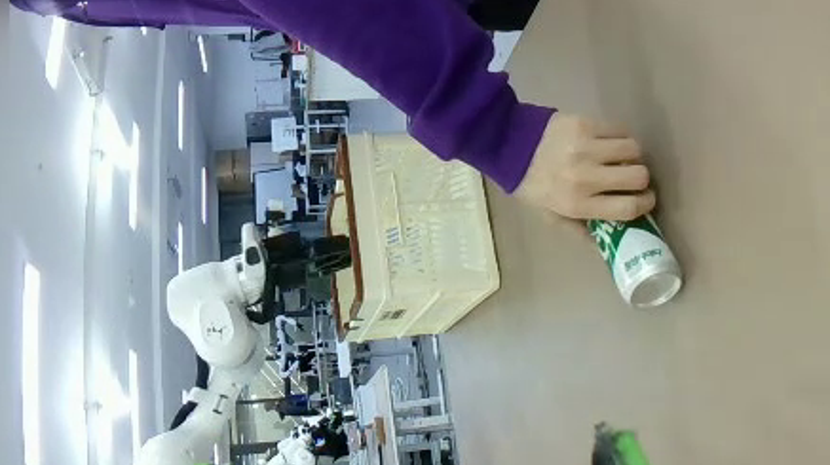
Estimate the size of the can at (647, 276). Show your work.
Real size ≈ 7.5 cm
Edge pixels: (622, 223), (662, 305)
Size in pixels = √((662 - 622)² + (305 - 223)²) = 91 px
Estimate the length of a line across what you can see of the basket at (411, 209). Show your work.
Real size ≈ 20.2 cm
Edge pixels: (351, 239), (489, 226)
Size in pixels = √((489 - 351)² + (239 - 226)²) = 139 px
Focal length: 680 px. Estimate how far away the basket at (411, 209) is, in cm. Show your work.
Depth = focal length × real size / size in pixels = 680 × 20.2 / 139 = 98.8 cm
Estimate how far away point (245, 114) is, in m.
5.299
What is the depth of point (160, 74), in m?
5.334
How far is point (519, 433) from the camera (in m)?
0.930
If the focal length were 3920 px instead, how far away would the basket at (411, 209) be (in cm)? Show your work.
Depth = focal length × real size / size in pixels = 3920 × 20.2 / 139 = 569.7 cm
